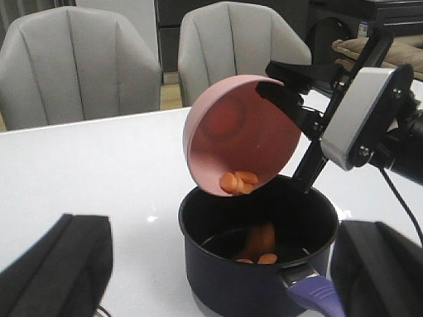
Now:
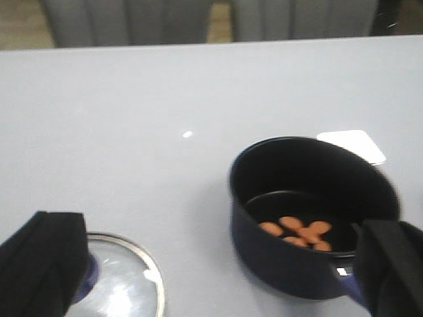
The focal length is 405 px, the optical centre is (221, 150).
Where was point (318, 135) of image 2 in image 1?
hidden
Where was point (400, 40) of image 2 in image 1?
hidden
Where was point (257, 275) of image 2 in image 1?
[214, 310]
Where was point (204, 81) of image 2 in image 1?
[155, 143]
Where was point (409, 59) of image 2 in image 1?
hidden
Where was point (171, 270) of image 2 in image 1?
out of view
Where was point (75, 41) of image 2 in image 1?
[30, 127]
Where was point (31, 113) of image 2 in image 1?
out of view
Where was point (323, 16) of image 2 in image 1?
hidden
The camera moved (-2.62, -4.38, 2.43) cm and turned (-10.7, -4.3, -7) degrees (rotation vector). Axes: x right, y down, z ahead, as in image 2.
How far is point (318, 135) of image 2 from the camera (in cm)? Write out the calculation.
Match in image 1: hidden, so can't triangulate
Depth by eye ~ 63.3 cm
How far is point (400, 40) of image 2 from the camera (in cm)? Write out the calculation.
Match in image 1: hidden, so can't triangulate
Depth by eye ~ 95.4 cm
